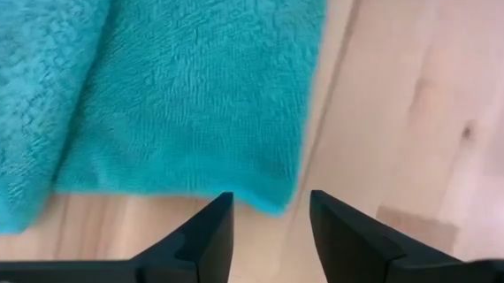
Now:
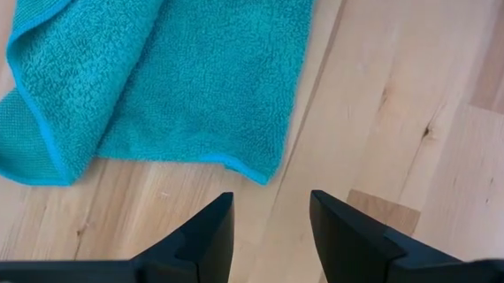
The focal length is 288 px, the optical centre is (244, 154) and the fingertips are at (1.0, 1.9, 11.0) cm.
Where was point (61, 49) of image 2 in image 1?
out of view
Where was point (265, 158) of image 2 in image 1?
[277, 181]
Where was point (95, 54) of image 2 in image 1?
[29, 53]
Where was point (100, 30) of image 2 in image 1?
[31, 17]
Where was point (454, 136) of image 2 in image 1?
[498, 136]
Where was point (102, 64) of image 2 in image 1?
[41, 68]
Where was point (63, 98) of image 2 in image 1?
out of view
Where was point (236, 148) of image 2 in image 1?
[239, 169]
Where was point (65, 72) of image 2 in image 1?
out of view
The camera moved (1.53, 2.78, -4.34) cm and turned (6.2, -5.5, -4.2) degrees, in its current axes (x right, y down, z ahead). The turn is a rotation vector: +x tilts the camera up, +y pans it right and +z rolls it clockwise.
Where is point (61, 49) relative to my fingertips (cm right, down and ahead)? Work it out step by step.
Match in image 1: out of view, so can't triangulate
Estimated depth ≈ 19.1 cm
Right of the camera ≈ -12.3 cm
Down from the camera ≈ -7.1 cm
From the fingertips = (right, down, depth) - fingertips = (-12.3, -7.1, 19.1) - (1.0, 1.9, 11.0) = (-13.3, -9.0, 8.1) cm
Between the fingers? no
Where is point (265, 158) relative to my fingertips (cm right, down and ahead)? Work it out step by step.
Match in image 1: (277, 181)
Lens distortion: small
Corrected for the turn = (277, 181) rotated by (-6.2, 5.5, 4.2) degrees = (303, 217)
Disparity in y = 217 - 158 = 59 px
Pixels from centre = 217 - 154 = 63 px
Depth = (focal length * move down - pixels from centre * move ahead) / disparity = (288 * 2.78 - 63 * (-4.34)) / 59 = (800.64 - (-273.42)) / 59 = 1074.06 / 59 = 18.2 cm
Right of the camera = (x - centre x) * depth / focal length = (265 - 244) * 18.2 / 288 = 1.3 cm
Down from the camera = (y - centre y) * depth / focal length = (158 - 154) * 18.2 / 288 = 0.3 cm
From the fingertips = (right, down, depth) - fingertips = (1.3, 0.3, 18.2) - (1.0, 1.9, 11.0) = (0.3, -1.6, 7.2) cm
Between the fingers? no
